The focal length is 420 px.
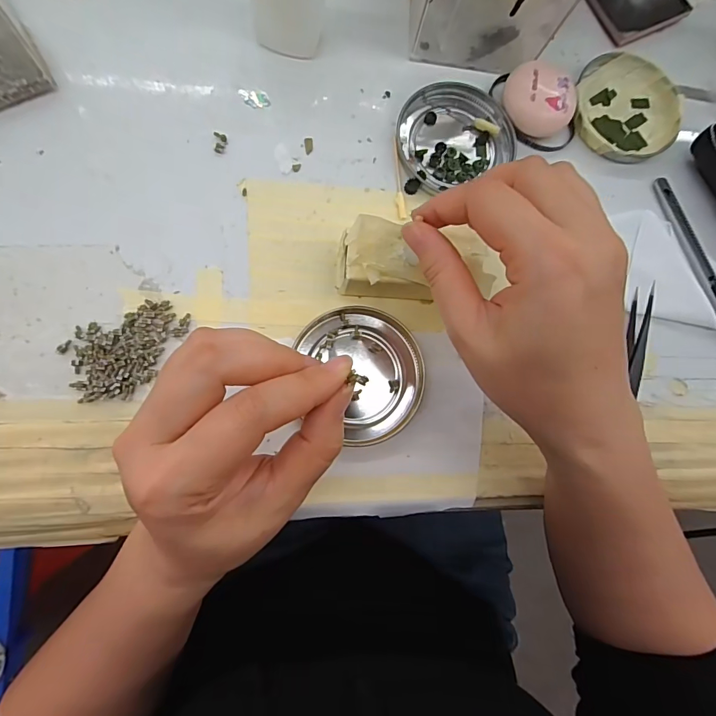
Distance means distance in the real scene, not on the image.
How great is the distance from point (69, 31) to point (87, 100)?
0.157 ft

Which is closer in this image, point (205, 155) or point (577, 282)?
point (577, 282)

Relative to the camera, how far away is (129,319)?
234mm

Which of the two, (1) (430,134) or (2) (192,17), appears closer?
(2) (192,17)

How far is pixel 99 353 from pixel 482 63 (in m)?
0.315

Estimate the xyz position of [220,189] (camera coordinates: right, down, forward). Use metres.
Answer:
(-0.084, -0.103, 0.254)

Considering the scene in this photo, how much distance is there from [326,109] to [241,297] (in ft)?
0.447

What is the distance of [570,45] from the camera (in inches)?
11.84

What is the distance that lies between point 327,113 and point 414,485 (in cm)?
24.2

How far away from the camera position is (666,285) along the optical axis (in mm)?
283

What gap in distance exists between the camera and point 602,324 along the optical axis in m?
0.158

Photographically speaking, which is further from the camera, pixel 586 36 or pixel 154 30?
pixel 586 36

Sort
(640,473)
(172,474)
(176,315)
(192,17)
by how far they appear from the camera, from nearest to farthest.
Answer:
(172,474) < (640,473) < (176,315) < (192,17)

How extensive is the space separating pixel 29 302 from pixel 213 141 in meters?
0.141

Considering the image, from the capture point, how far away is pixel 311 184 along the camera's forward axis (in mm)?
263

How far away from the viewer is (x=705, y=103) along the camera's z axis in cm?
31.5

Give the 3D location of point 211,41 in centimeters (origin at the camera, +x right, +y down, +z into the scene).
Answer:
(-9.3, -20.2, 26.5)

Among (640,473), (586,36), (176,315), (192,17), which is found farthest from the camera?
(586,36)

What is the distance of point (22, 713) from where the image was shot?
237mm

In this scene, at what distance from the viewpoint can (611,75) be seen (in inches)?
11.80

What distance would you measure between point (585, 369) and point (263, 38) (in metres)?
0.270

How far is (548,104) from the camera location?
0.266 metres

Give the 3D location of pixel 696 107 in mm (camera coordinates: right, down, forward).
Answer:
(259, -192, 318)
